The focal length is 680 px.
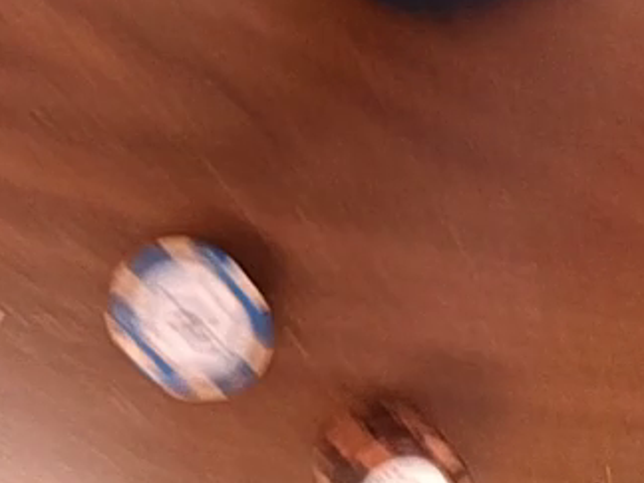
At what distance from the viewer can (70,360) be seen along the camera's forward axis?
19.0cm

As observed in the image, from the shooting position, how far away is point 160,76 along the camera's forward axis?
0.620 feet

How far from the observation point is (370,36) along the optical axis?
198mm

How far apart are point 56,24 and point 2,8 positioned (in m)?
0.019

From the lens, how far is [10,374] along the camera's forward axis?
18.8 cm

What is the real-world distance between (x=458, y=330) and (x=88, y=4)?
151mm

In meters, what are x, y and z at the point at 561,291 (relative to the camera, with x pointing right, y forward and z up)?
(0.079, 0.215, -0.017)

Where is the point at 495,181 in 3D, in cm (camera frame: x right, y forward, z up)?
(5.5, 20.8, 1.8)

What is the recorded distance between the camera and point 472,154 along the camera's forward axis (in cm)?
20.6

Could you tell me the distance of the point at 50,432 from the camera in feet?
0.626

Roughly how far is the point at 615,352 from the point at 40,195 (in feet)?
0.641

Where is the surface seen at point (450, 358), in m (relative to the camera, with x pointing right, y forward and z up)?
(0.040, 0.210, -0.037)

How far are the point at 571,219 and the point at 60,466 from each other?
0.182 m

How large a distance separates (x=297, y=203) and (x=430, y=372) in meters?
0.068

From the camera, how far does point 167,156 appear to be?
191 millimetres

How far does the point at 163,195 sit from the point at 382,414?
91 millimetres

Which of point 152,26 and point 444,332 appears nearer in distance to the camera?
point 152,26

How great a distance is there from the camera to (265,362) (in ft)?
0.656

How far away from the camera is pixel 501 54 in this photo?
0.206m
